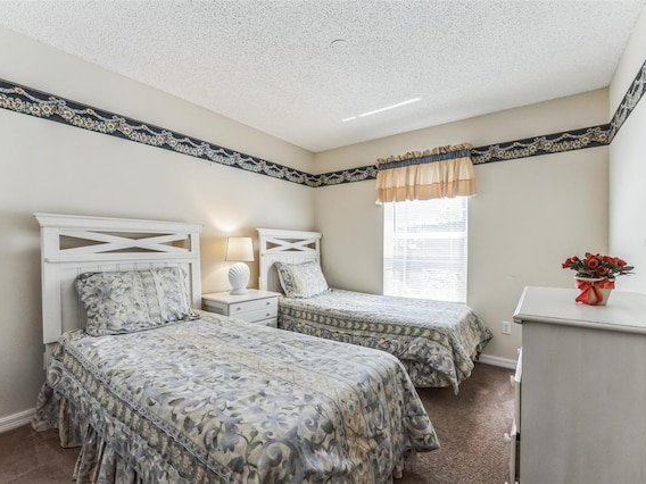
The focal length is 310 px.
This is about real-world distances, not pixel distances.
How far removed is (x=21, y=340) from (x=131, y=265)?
780 millimetres

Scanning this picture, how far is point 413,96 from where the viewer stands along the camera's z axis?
280 cm

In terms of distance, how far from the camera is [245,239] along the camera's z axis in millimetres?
3115

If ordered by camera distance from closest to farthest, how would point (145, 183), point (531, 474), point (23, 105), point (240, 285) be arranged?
point (531, 474)
point (23, 105)
point (145, 183)
point (240, 285)

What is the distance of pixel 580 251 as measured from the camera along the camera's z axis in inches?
108

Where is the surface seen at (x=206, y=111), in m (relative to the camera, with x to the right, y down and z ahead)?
(-1.17, -1.31, 3.06)

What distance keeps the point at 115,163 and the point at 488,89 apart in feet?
10.5

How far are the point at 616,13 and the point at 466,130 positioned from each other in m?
1.49

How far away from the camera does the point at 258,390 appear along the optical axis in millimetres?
1225

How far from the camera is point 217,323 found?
224 centimetres

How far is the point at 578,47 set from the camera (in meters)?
2.12

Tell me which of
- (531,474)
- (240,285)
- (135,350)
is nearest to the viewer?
(531,474)

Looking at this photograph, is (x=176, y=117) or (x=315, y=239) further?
(x=315, y=239)

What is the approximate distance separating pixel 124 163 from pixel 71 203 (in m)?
0.51

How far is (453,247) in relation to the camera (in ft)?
11.0

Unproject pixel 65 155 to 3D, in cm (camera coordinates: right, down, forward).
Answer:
(-185, -62, 218)

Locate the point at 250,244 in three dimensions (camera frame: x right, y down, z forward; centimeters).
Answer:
(-74, 3, 313)

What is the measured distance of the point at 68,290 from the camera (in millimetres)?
2048

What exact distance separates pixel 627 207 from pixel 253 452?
2668 mm

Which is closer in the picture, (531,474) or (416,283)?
(531,474)

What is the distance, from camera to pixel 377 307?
303 cm

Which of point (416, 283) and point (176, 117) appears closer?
point (176, 117)

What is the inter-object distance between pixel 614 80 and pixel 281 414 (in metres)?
3.39
